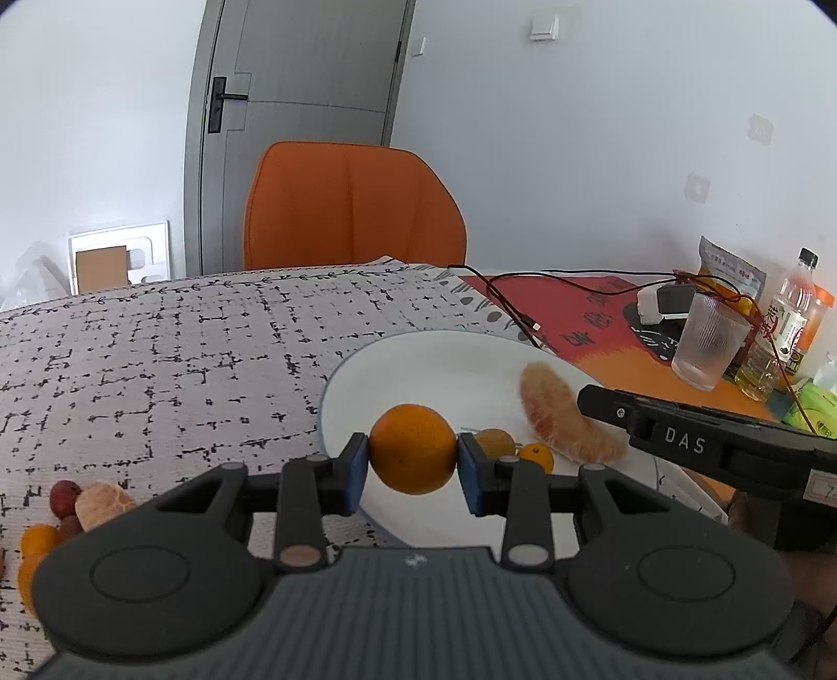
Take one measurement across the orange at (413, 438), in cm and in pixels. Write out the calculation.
True span ≈ 3.3 cm
Edge pixels: (413, 404), (413, 494)
Apparent span = 494 - 404 = 90 px
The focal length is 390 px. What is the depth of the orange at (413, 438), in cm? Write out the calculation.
Distance from the camera = focal length × true span / apparent span = 390 × 3.3 / 90 = 14.3 cm
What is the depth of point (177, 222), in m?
1.32
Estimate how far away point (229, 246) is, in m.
1.48
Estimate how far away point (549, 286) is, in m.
0.60
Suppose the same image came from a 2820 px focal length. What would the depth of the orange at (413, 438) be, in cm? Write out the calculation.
Distance from the camera = focal length × true span / apparent span = 2820 × 3.3 / 90 = 103.4 cm
